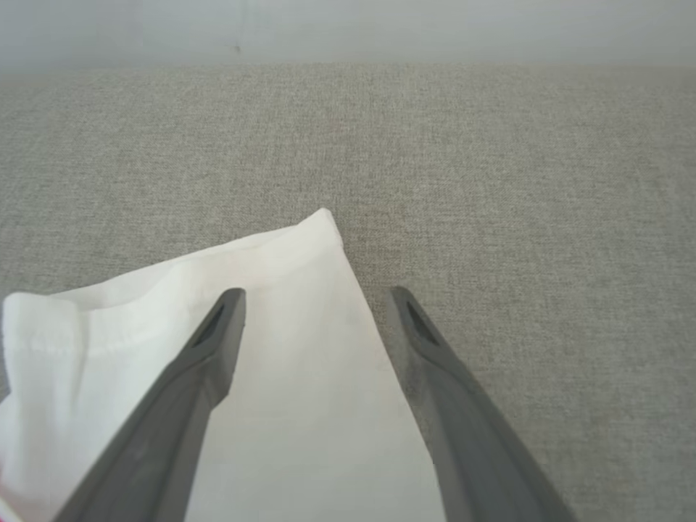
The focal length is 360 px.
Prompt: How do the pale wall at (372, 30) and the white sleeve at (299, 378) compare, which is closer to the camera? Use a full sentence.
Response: From the camera's viewpoint, the closer of the pale wall at (372, 30) and the white sleeve at (299, 378) is the white sleeve.

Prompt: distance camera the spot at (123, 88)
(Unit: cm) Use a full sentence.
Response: The z-distance from the camera to the spot at (123, 88) is 18.9 cm.

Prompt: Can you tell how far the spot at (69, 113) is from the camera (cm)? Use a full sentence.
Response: The z-distance from the camera to the spot at (69, 113) is 18.0 cm.

